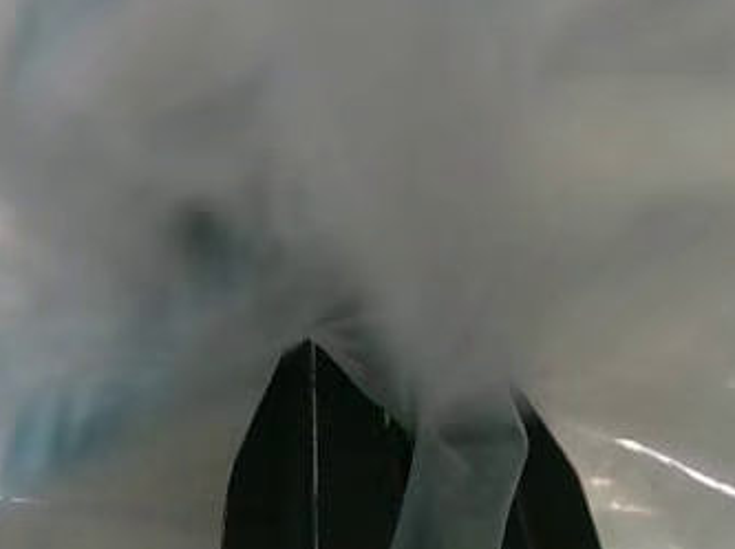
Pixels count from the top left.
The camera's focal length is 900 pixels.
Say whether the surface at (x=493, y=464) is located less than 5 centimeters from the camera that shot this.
no
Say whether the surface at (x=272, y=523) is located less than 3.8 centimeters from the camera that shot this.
no
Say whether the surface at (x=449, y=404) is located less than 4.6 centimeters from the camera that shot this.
no
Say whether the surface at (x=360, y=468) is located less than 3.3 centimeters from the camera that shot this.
no
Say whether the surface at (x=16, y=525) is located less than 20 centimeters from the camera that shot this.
yes
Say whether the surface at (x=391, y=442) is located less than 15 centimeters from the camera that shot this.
yes
